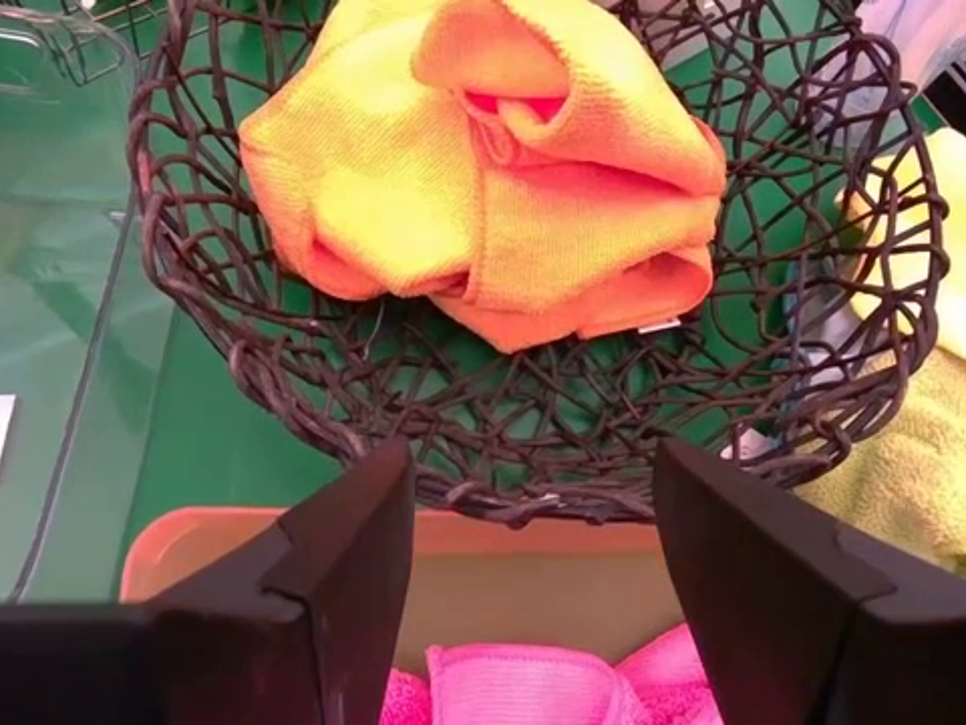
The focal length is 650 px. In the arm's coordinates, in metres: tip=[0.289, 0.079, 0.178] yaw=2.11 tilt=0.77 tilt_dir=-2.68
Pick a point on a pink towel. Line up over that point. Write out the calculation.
Pink towel: pixel (540, 687)
Going straight down, the gripper lands at: (468, 576)
Error right in the image ≈ 0.027 m
Error up in the image ≈ -0.042 m
Image right, in the arm's axes = (cos(yaw), sin(yaw)) = (cos(2.11), sin(2.11)) = (-0.513, 0.858)
Image up, in the arm's axes = (-sin(yaw), cos(yaw)) = (-0.858, -0.513)
Move = error right × image right + error up × image up = 0.027 × (-0.513, 0.858) + (-0.042) × (-0.858, -0.513) = (0.022, 0.045) m
Target = tip + move = (0.289, 0.079) + (0.022, 0.045) = (0.311, 0.124) m
Distance to move = √(0.022² + 0.045²) = 0.050 m
Lined up already (within 0.02 m)? 0.050 ≥ 0.02, so no
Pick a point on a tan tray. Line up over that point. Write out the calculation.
Tan tray: pixel (500, 564)
Going straight down, the gripper lands at: (468, 576)
Error right in the image ≈ 0.014 m
Error up in the image ≈ 0.006 m
Image right, in the arm's axes = (cos(yaw), sin(yaw)) = (cos(2.11), sin(2.11)) = (-0.513, 0.858)
Image up, in the arm's axes = (-sin(yaw), cos(yaw)) = (-0.858, -0.513)
Move = error right × image right + error up × image up = 0.014 × (-0.513, 0.858) + 0.006 × (-0.858, -0.513) = (-0.012, 0.009) m
Target = tip + move = (0.289, 0.079) + (-0.012, 0.009) = (0.277, 0.088) m
Distance to move = √((-0.012)² + 0.009²) = 0.015 m
Lined up already (within 0.02 m)? 0.015 < 0.02, so yes
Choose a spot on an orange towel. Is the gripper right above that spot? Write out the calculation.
Orange towel: pixel (479, 162)
Going straight down, the gripper lands at: (468, 576)
Error right in the image ≈ -0.003 m
Error up in the image ≈ 0.147 m
Image right, in the arm's axes = (cos(yaw), sin(yaw)) = (cos(2.11), sin(2.11)) = (-0.513, 0.858)
Image up, in the arm's axes = (-sin(yaw), cos(yaw)) = (-0.858, -0.513)
Move = error right × image right + error up × image up = -0.003 × (-0.513, 0.858) + 0.147 × (-0.858, -0.513) = (-0.125, -0.078) m
Target = tip + move = (0.289, 0.079) + (-0.125, -0.078) = (0.164, 0.001) m
Distance to move = √((-0.125)² + (-0.078)²) = 0.147 m
Lined up (within 0.02 m)? 0.147 ≥ 0.02, so no
